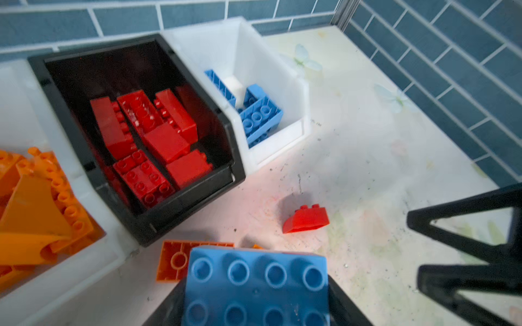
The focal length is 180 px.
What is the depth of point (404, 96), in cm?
42.2
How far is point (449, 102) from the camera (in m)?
0.417
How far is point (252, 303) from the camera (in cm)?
7.3
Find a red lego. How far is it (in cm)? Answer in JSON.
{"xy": [189, 168], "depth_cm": 19.8}
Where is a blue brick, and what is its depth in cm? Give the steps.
Position in the image: (260, 287)
Edges: (186, 286), (327, 285)
Apparent span = sqrt((327 - 186)**2 + (286 - 285)**2) = 141 px
Actual span ~ 5.9 cm
Depth = focal length * actual span / apparent span = 180 * 5.9 / 141 = 7.5 cm
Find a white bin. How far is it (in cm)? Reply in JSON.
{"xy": [223, 46], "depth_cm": 26.8}
